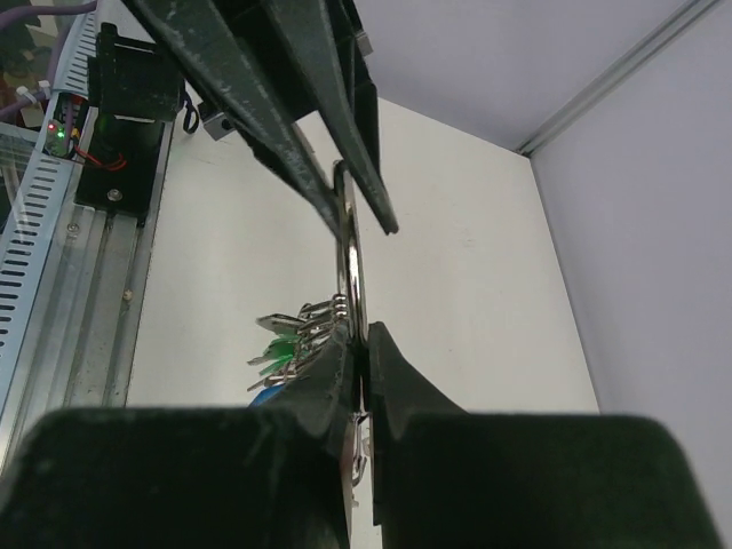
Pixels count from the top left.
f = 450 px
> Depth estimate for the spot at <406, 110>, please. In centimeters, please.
Roughly 82.7 centimeters.
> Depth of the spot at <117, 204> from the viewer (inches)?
Depth: 18.8 inches.
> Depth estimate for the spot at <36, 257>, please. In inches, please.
It's roughly 16.7 inches from the lens.
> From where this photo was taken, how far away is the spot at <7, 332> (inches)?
The spot at <7, 332> sits about 15.4 inches away.
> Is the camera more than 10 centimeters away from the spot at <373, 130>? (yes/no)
Yes.
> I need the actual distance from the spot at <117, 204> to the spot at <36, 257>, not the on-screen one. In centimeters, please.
About 9.4 centimeters, straight-line.
